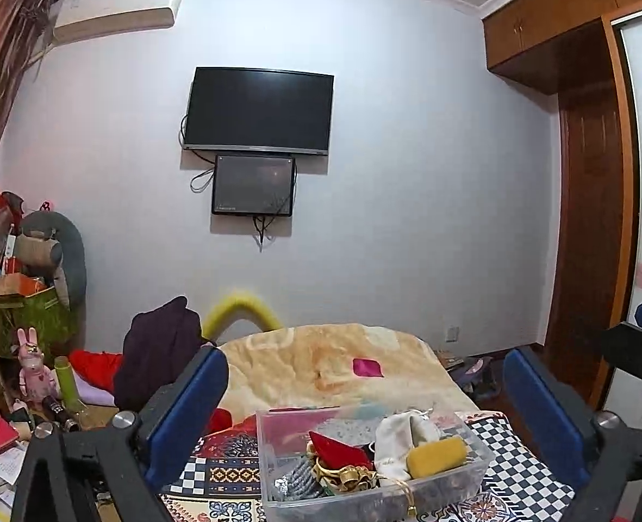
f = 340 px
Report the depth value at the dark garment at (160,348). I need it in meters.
0.887 meters

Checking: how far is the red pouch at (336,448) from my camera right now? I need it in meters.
0.325 meters

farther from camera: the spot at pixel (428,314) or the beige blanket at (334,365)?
The spot at pixel (428,314)

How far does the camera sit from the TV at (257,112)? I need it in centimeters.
152.1 centimeters

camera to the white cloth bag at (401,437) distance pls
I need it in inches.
13.4 inches

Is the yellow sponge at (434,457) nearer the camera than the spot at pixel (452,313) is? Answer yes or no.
Yes

